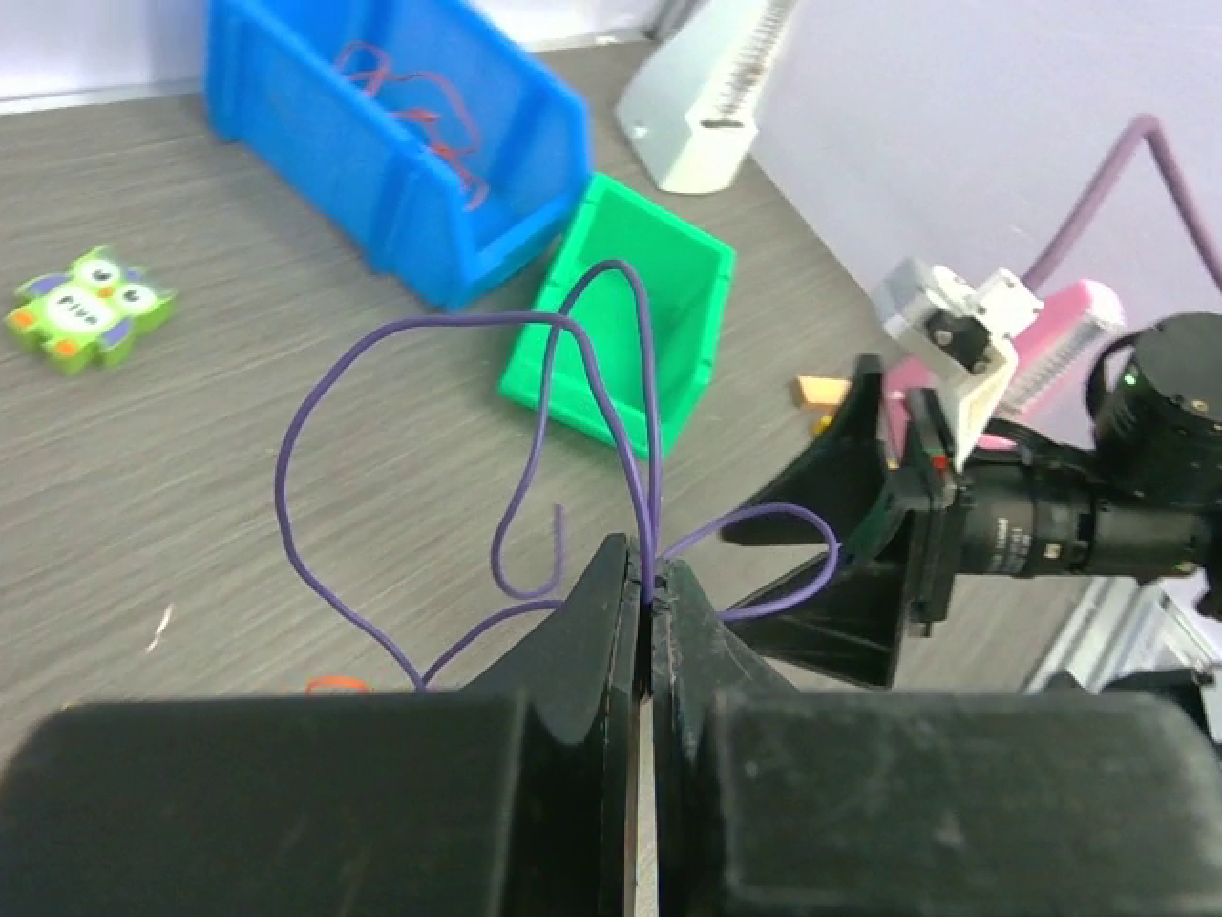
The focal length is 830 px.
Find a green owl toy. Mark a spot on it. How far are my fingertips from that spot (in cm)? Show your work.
Where the fingertips would meet: pixel (644, 562), depth: about 14.9 cm
Green owl toy: pixel (92, 306), depth: about 44.0 cm
Ahead = object depth - fingertip depth = 44.0 - 14.9 = 29.1 cm
Right of the fingertips: about -30.4 cm
Down from the fingertips: about -10.1 cm
Distance = sqrt(ahead^2 + right^2 + down^2) = sqrt(29.1^2 + (-30.4)^2 + (-10.1)^2) = 43.3 cm
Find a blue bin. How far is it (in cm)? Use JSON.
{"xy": [451, 239], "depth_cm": 50.7}
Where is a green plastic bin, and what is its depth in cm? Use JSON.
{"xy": [625, 228], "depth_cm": 62.0}
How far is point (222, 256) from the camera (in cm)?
51.4
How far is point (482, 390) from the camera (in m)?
0.56
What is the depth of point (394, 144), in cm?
48.0
